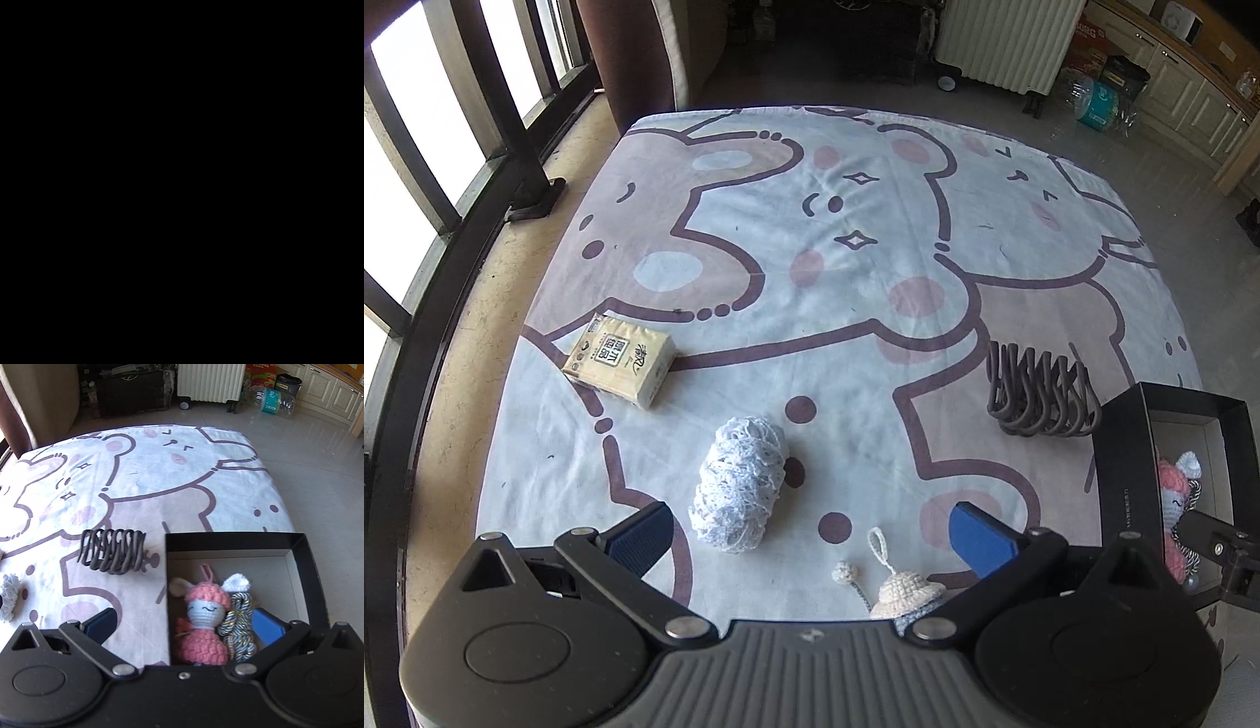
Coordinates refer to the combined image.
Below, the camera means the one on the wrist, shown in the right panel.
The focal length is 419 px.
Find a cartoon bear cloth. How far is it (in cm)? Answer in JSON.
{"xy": [841, 224], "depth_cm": 36.0}
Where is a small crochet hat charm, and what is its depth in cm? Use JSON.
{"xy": [901, 587], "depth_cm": 21.8}
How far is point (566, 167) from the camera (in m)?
0.495
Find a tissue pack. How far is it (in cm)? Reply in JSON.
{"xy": [619, 360], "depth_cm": 27.4}
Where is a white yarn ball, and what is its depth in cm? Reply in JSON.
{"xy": [738, 480], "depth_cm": 23.1}
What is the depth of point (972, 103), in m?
0.832
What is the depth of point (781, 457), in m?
0.251
